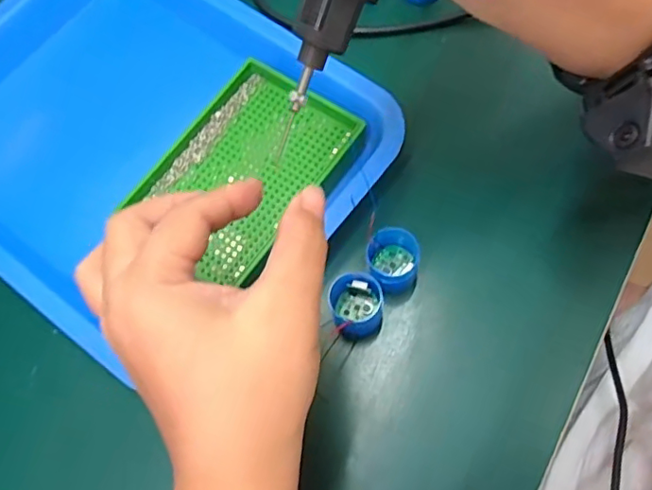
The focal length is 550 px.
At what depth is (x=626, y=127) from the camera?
23.0cm

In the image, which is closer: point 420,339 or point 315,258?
point 315,258

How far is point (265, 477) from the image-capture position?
17.5 centimetres

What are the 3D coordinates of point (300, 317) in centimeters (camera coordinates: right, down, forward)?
(-0.9, 2.5, 18.8)

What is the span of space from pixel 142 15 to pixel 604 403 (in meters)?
0.453

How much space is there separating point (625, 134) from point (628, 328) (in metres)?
0.245

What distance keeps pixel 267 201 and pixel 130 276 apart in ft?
0.497

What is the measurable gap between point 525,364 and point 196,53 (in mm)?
325

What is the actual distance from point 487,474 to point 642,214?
0.191 meters

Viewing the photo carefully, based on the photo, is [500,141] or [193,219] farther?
[500,141]

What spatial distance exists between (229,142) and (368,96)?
0.090 meters

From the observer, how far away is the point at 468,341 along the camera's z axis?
0.370 m

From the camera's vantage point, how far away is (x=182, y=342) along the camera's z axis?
0.608 feet

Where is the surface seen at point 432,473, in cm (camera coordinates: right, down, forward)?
(6.8, 14.5, 33.3)

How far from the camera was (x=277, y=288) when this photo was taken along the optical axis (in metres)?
0.189

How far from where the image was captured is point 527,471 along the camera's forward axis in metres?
0.348

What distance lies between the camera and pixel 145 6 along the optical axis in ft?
1.432

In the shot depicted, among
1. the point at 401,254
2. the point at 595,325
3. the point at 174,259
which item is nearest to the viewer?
the point at 174,259

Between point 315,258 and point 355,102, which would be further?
point 355,102

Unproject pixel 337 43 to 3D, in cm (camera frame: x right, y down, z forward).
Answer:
(0.5, -7.1, 20.5)

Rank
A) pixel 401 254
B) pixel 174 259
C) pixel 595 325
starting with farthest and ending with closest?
pixel 595 325
pixel 401 254
pixel 174 259

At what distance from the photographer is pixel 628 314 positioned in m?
0.427

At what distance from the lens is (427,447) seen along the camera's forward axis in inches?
13.43
